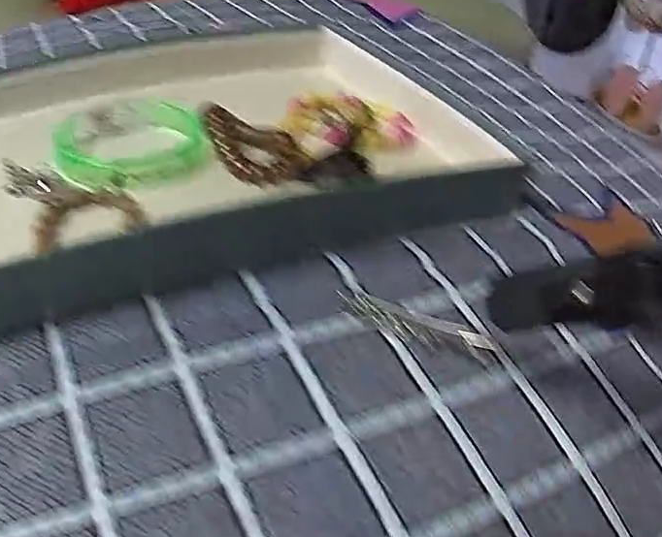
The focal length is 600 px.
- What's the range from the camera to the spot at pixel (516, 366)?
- 22.6 cm
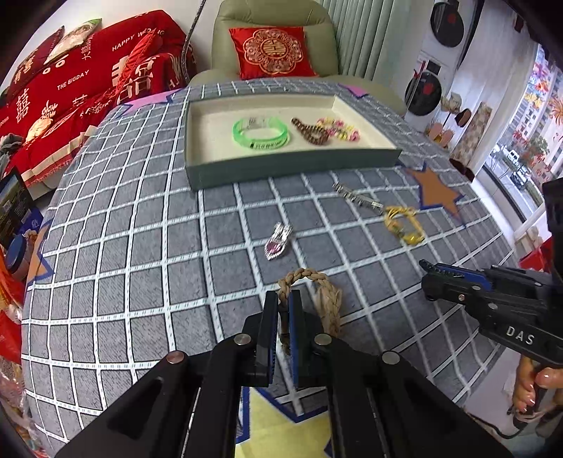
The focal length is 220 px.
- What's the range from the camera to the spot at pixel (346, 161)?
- 25.3 cm
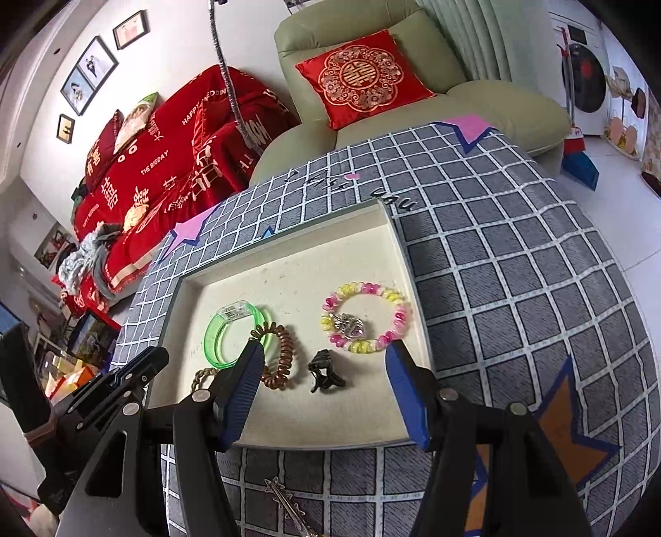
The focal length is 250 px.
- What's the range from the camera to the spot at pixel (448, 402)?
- 7.2 cm
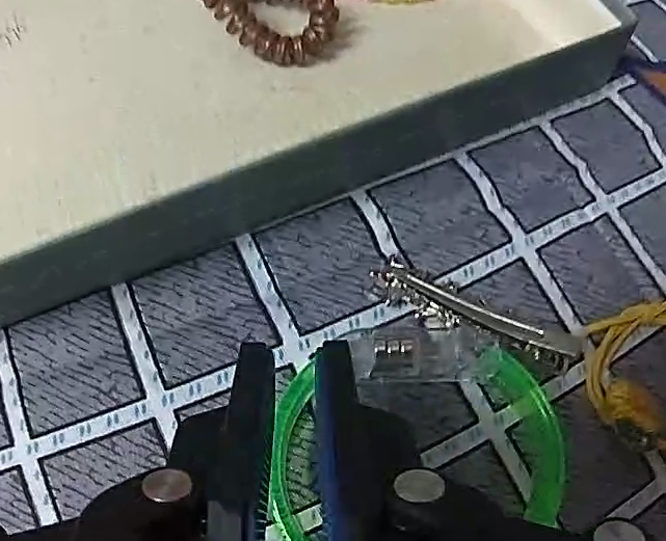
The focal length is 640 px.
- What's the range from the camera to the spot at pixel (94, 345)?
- 16.9 cm
